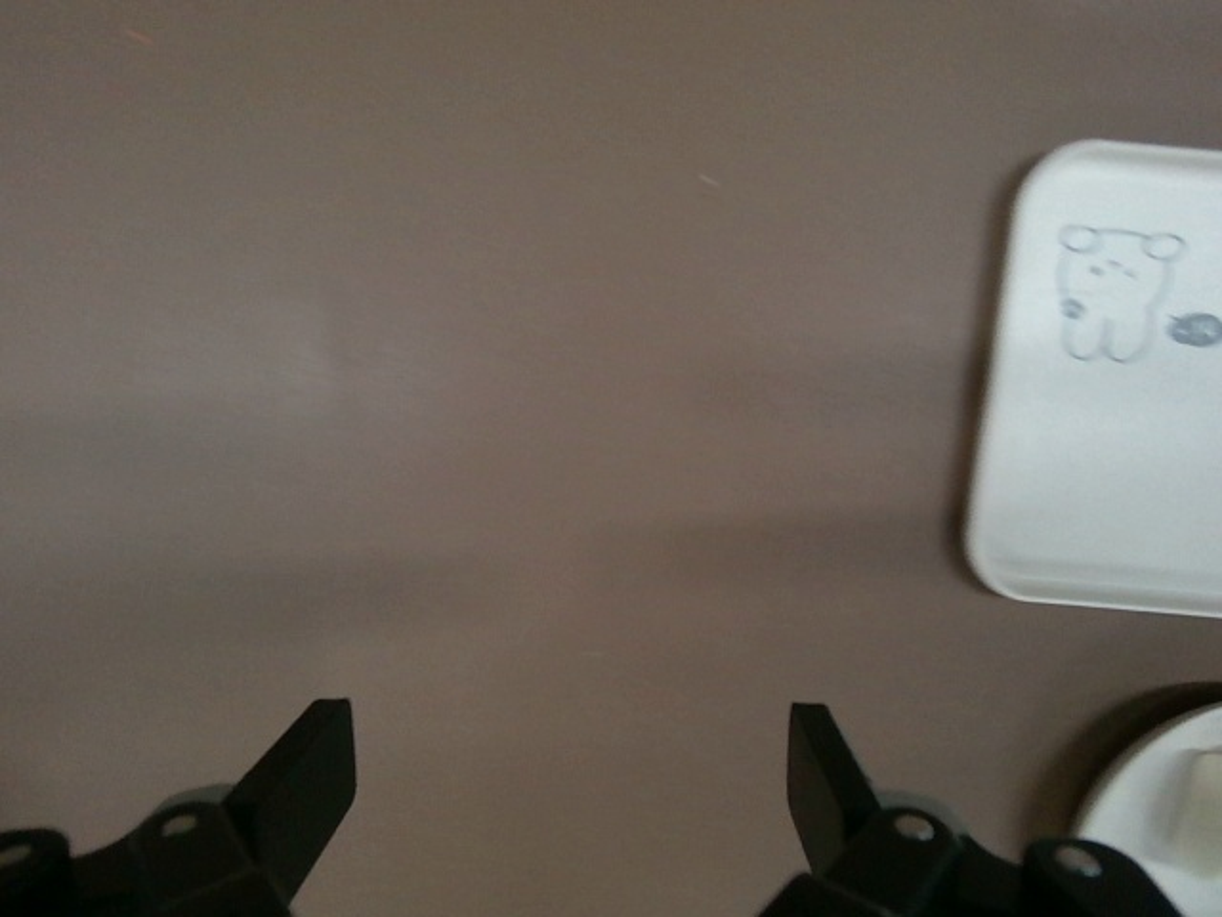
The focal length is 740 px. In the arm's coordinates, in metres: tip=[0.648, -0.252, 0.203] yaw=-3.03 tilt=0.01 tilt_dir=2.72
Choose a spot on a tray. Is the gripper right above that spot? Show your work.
Tray: at (1108, 383)
Spot straight below the gripper: (593, 552)
Error right in the picture: about 0.251 m
Error up in the picture: about 0.082 m
Picture right, in the arm's axes = (cos(yaw), sin(yaw)) = (cos(-3.03), sin(-3.03)) = (-0.994, -0.111)
Picture up, in the arm's axes = (-sin(yaw), cos(yaw)) = (0.111, -0.994)
Move = error right * picture right + error up * picture up = 0.251 * (-0.994, -0.111) + 0.082 * (0.111, -0.994) = (-0.240, -0.109) m
Target = tip + move = (0.648, -0.252) + (-0.240, -0.109) = (0.408, -0.361) m
Distance to move = sqrt((-0.240)^2 + (-0.109)^2) = 0.264 m
Lined up (within 0.02 m)? 0.264 >= 0.02, so no
